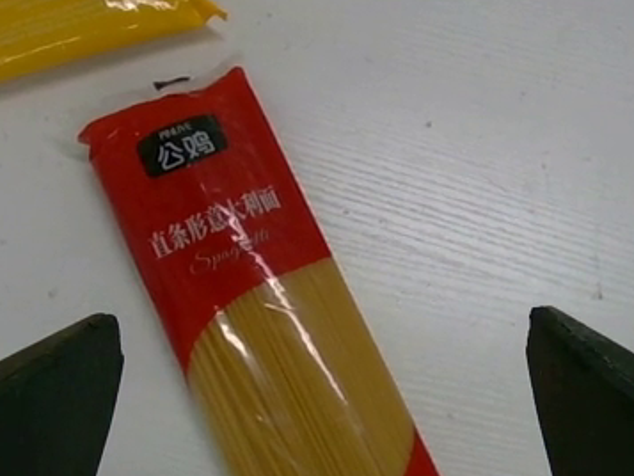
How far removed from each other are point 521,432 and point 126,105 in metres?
0.252

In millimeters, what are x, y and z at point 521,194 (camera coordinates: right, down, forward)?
(106, -22, 358)

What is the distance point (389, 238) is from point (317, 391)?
0.087 metres

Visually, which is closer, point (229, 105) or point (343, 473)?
point (343, 473)

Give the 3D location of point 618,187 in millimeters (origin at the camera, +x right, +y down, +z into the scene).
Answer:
(159, -27, 362)

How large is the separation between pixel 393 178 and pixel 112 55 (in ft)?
0.508

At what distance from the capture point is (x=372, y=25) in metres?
0.371

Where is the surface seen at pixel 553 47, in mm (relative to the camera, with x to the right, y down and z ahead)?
(129, -104, 376)

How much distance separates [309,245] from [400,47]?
123 millimetres

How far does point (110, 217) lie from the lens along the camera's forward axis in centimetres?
34.3

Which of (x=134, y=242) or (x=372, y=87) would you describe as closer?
(x=134, y=242)

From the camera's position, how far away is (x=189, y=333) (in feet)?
1.020

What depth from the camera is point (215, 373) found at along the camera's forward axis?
308 mm

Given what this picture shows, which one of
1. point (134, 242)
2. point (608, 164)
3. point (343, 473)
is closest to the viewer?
point (343, 473)

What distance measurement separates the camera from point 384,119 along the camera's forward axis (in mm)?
361

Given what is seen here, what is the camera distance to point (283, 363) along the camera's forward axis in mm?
307

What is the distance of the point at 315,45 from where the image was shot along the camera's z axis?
1.204 feet

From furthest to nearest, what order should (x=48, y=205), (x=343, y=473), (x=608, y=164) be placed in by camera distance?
(x=608, y=164)
(x=48, y=205)
(x=343, y=473)

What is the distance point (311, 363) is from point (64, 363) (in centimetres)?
19.4

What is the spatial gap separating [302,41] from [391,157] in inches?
3.02

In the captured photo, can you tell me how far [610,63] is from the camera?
1.234 ft

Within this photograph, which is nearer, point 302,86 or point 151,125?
point 151,125

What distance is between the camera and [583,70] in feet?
1.227
